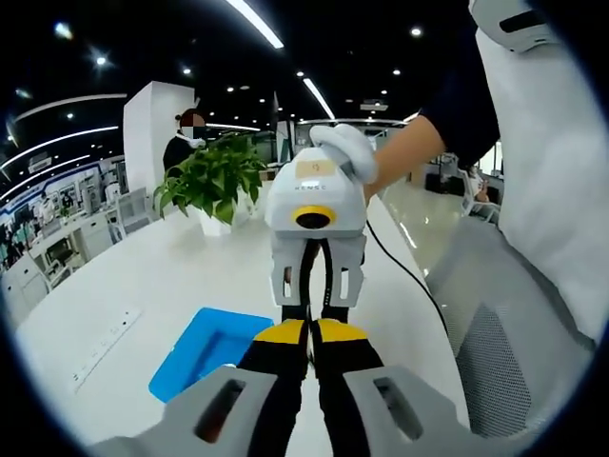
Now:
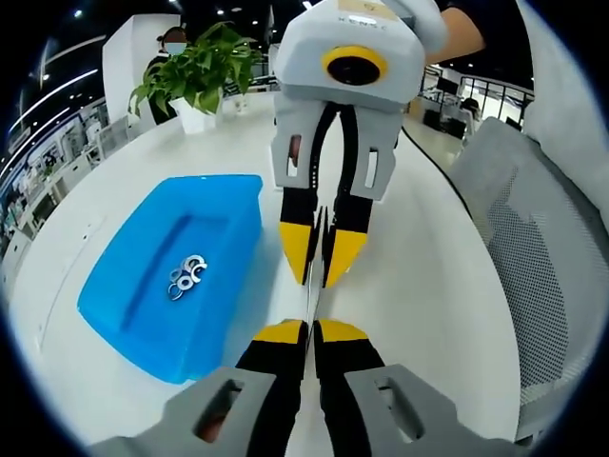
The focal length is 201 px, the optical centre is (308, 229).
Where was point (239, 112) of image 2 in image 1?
[251, 216]
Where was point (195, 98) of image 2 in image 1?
[212, 208]
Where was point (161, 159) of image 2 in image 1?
[185, 262]
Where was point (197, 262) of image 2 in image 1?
hidden
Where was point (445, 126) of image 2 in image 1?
[446, 186]
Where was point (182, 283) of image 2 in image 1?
hidden
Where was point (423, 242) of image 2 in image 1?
[390, 352]
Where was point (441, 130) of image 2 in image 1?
[442, 192]
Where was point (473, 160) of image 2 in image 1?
[450, 261]
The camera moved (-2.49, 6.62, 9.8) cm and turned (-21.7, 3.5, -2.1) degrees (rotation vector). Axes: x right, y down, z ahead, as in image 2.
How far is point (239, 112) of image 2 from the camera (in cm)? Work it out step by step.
Match in image 1: (251, 216)
Lens distortion: too large to triangulate
Depth: about 61.6 cm
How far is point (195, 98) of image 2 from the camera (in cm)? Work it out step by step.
Match in image 1: (212, 208)
Lens distortion: too large to triangulate
Depth: about 36.2 cm
